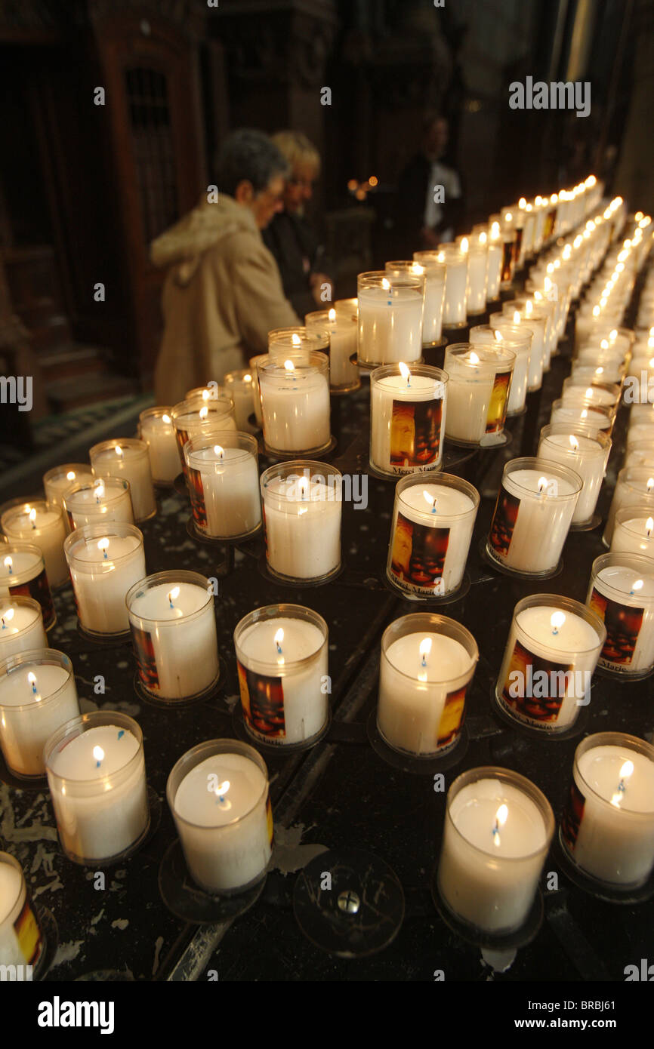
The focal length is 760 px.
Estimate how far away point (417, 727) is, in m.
1.117
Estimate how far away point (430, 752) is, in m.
1.138
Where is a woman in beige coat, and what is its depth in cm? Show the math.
Location: (221, 273)
Edges: (174, 403), (257, 132)
Size in pixels = √((257 − 174)² + (403 − 132)²) = 283 px
Real size ≈ 85.6 cm
Distance = focal length × real size ÷ size in pixels = 760 × 85.6 ÷ 283 = 229.9 cm
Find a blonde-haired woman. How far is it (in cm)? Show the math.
Location: (297, 228)
Edges: (293, 131), (303, 314)
Size in pixels = √((303 − 293)² + (314 − 131)²) = 183 px
Real size ≈ 68.9 cm
Distance = focal length × real size ÷ size in pixels = 760 × 68.9 ÷ 183 = 286.1 cm
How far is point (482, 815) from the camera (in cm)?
108.3
